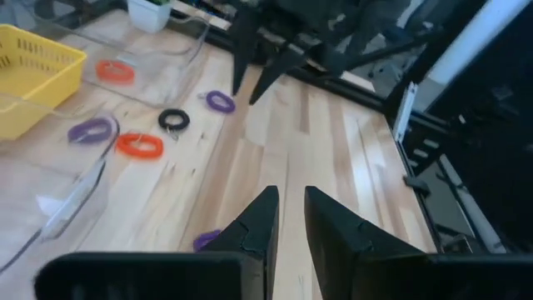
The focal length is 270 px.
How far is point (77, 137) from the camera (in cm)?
36.0
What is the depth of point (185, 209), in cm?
34.4
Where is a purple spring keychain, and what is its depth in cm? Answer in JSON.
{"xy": [226, 108], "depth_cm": 51.1}
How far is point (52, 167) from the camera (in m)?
0.319
